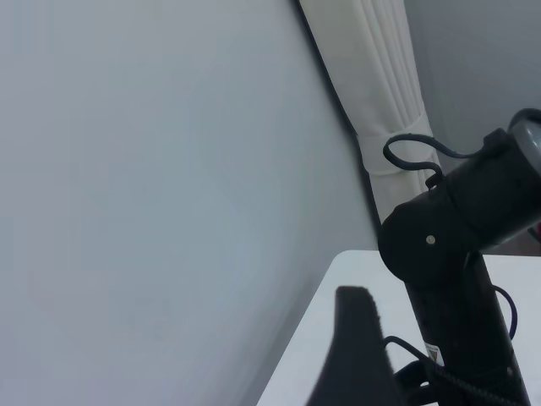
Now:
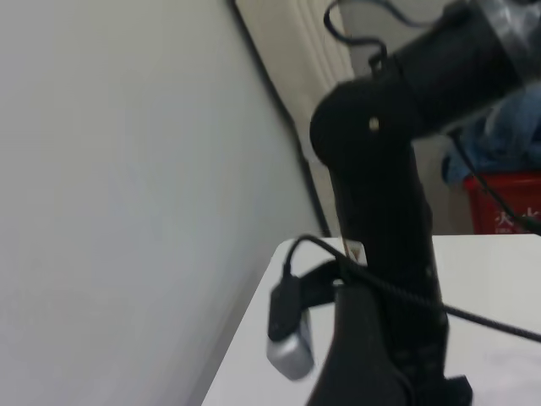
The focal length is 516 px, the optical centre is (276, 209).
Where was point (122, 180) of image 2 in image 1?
[190, 184]
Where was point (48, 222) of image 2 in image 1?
[121, 221]
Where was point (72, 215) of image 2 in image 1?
[143, 216]
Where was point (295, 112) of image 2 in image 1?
[357, 126]
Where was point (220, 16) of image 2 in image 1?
[289, 26]
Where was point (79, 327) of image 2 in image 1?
[144, 325]
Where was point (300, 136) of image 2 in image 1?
[361, 148]
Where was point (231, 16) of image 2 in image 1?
[299, 26]
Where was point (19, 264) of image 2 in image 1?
[93, 260]
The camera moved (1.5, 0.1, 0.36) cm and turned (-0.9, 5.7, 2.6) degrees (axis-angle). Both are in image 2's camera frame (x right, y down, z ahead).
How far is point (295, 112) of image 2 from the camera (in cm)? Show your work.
Same point in image 1: (357, 126)
Lens distortion: small
With the camera's turn undone = (357, 126) rotated by (0.9, -5.7, -2.6) degrees = (301, 116)
Parallax in x = 301 - 295 = 6 px, too small to triangulate
Depth by eye ≈ 118.7 cm
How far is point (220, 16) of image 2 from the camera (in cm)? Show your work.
Same point in image 1: (289, 26)
Lens distortion: small
With the camera's turn undone = (289, 26) rotated by (0.9, -5.7, -2.6) degrees = (229, 17)
Parallax in x = 229 - 220 = 9 px, too small to triangulate
Depth by eye ≈ 97.4 cm
